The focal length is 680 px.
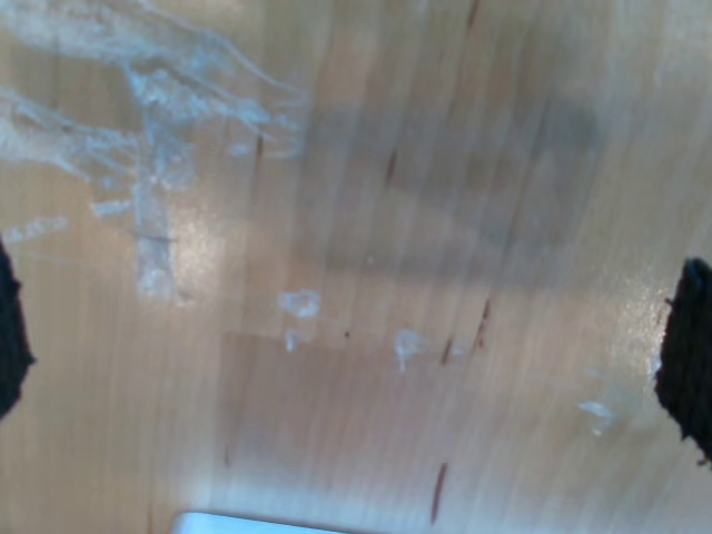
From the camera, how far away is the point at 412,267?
10.9 centimetres

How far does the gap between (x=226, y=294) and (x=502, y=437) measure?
5.6cm

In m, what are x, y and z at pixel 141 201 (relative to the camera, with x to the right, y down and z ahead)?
(-0.034, -0.010, 0.106)

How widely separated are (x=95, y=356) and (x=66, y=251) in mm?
21

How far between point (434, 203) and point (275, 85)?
0.029 metres

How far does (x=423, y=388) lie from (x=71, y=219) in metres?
0.065

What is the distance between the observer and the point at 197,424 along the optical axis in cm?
12.7

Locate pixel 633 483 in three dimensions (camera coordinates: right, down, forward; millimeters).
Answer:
(50, 41, 127)

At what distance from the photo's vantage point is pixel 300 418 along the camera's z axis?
0.409 feet

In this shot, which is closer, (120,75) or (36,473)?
(120,75)

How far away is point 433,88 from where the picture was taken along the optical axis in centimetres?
9.5

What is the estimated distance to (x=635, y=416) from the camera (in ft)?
0.393

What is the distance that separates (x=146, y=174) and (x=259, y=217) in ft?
0.059

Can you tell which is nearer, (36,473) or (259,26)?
(259,26)

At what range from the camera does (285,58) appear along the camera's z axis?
3.72 inches

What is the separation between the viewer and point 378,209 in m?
0.104

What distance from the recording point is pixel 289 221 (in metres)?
0.106

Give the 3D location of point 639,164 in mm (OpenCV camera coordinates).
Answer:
(40, -15, 99)

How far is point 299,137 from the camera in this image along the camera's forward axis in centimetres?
10.0

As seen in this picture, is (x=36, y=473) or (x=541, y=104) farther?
(x=36, y=473)

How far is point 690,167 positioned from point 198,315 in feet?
0.263
